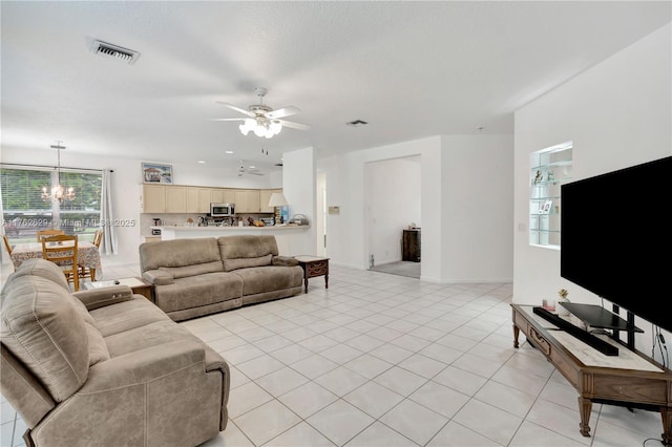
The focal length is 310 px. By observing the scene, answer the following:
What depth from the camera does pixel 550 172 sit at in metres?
3.87

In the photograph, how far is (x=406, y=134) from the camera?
568 centimetres

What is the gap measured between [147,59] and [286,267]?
3167 millimetres

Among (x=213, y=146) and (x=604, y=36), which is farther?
(x=213, y=146)

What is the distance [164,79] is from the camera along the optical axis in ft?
10.5

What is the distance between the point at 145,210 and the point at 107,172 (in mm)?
1182

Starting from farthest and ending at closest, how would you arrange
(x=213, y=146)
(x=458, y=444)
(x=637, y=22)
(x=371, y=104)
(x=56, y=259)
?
(x=213, y=146)
(x=56, y=259)
(x=371, y=104)
(x=637, y=22)
(x=458, y=444)

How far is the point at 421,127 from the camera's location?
519 centimetres

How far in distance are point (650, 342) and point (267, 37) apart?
3843mm

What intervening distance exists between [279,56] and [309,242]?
4402 millimetres

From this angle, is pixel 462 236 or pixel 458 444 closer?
pixel 458 444

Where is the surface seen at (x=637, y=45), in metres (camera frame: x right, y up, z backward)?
(2.49, 1.47, -2.53)

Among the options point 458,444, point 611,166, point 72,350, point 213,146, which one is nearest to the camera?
point 72,350

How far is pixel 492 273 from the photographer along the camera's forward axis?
575 centimetres

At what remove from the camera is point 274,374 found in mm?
2555

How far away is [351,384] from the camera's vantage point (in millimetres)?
2393

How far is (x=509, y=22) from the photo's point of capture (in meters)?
2.28

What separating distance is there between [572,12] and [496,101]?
5.91ft

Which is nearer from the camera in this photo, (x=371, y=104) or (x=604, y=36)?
(x=604, y=36)

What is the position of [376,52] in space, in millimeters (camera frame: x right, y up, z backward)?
(357, 1506, -2713)

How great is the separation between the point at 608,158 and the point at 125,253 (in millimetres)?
9237

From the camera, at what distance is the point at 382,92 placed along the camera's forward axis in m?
3.65

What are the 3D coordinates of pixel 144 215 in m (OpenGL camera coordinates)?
(-4.93, 0.20, -7.90)
